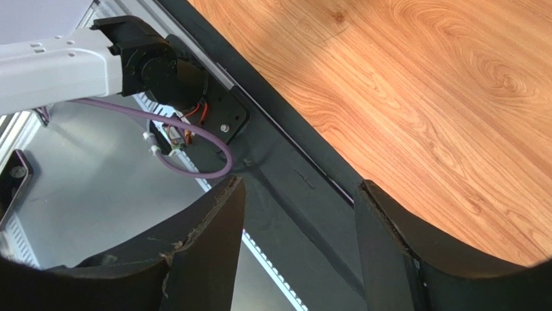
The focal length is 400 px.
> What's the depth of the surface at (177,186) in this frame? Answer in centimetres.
around 56.7 cm
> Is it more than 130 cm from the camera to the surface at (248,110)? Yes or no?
no
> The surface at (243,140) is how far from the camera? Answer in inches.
around 20.4 in
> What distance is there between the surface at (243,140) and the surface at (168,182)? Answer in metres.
around 0.137 m
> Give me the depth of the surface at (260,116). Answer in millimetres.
around 509 mm
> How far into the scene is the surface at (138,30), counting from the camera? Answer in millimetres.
around 448 mm
